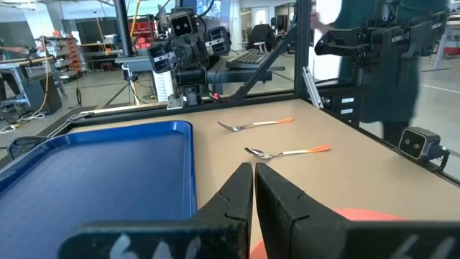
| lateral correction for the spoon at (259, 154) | Right. |
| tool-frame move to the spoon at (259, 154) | Right: 4.2 cm / down: 14.0 cm / forward: 31.7 cm. |
